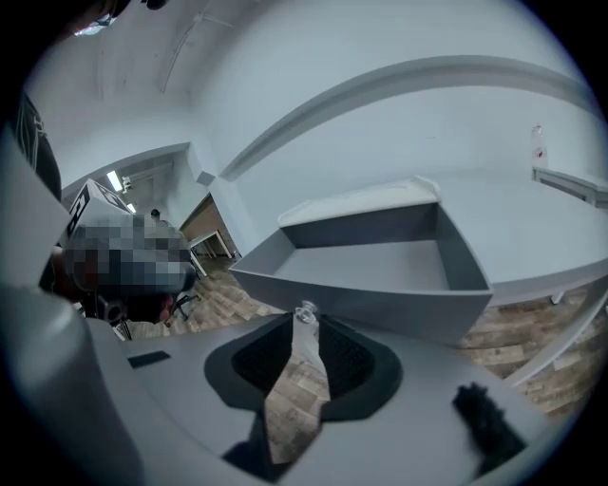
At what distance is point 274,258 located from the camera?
241mm

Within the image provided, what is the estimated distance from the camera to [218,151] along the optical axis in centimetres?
147.1

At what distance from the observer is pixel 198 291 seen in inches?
80.55

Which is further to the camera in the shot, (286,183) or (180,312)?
(180,312)

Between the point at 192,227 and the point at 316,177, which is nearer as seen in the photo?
the point at 316,177

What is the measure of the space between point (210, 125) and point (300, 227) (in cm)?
216.5

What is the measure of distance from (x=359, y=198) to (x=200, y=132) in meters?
2.43

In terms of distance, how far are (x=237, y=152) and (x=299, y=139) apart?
0.74 metres

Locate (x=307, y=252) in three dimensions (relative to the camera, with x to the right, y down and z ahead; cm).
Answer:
(0.4, 1.9, 25.3)

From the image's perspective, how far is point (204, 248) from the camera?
373.1 cm

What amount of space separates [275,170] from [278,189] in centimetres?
20.5

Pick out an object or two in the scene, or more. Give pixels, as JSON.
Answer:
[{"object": "small clear knob", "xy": [304, 312]}]

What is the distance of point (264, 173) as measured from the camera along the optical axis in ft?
4.83

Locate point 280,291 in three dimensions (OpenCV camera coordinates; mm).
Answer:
(-24, 48, 135)

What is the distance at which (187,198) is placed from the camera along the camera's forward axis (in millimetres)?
2765

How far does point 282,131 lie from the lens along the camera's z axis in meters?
1.11

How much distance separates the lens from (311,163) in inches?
45.69

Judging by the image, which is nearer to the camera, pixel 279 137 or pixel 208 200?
pixel 279 137
